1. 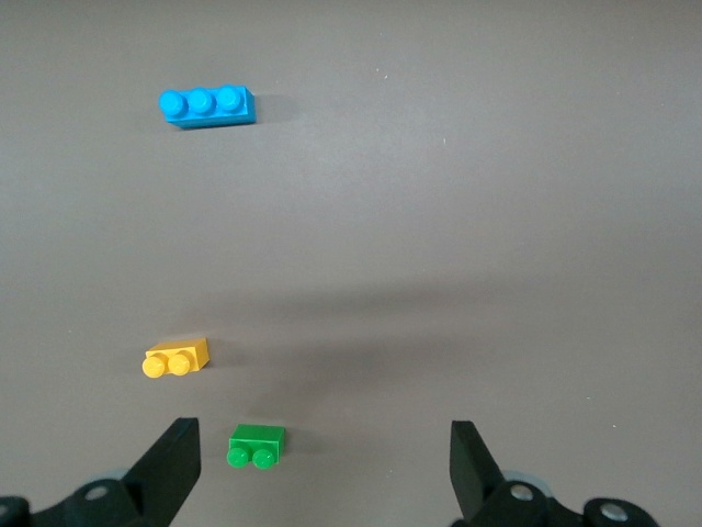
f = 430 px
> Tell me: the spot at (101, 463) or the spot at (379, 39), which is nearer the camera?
The spot at (379, 39).
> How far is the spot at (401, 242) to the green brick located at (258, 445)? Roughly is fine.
307 mm.
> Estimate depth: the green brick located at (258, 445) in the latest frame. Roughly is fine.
526 mm.
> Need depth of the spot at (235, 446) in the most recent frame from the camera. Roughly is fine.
525 mm.
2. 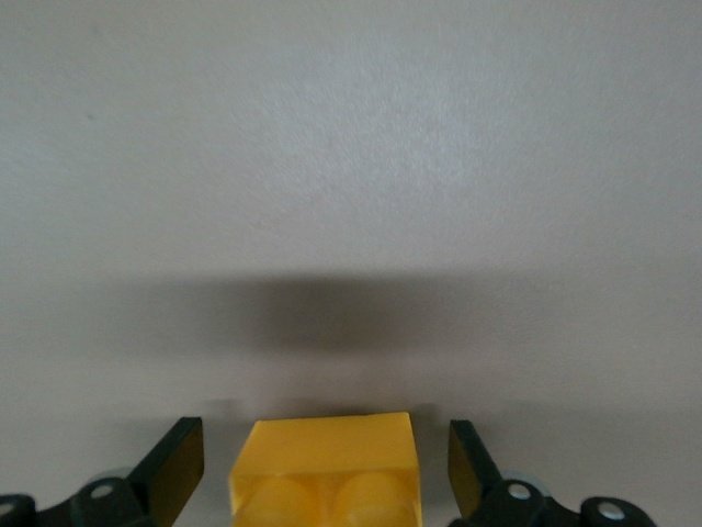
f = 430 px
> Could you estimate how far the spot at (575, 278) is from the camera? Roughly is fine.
163 mm.
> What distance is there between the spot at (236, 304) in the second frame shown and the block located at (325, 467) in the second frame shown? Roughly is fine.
69 mm.
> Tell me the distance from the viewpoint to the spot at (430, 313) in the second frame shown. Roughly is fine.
165 mm.
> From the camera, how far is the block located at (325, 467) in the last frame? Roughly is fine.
134 mm.
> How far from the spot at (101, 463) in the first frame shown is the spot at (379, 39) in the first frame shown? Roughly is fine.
659 mm.
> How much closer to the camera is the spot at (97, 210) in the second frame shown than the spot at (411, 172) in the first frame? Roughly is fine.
356 mm.
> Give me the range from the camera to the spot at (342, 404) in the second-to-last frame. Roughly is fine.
559 mm.
